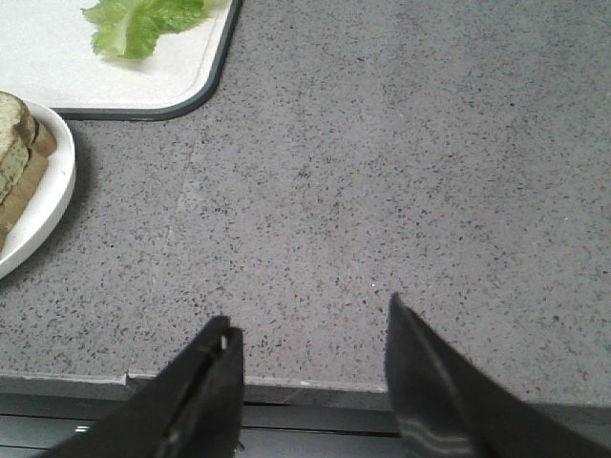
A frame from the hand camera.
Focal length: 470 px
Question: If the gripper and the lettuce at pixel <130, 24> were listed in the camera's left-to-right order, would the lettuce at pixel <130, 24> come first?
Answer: Yes

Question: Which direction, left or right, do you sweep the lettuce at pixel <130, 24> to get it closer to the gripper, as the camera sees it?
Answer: Right

